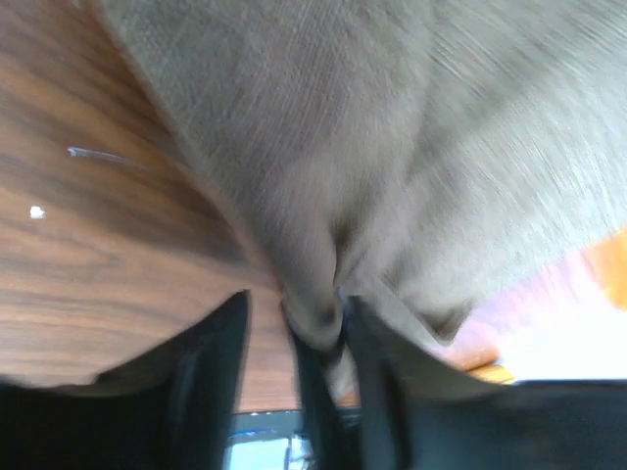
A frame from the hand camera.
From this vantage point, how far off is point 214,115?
3.7 in
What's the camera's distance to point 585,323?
22.3 in
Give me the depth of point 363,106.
4.1 in
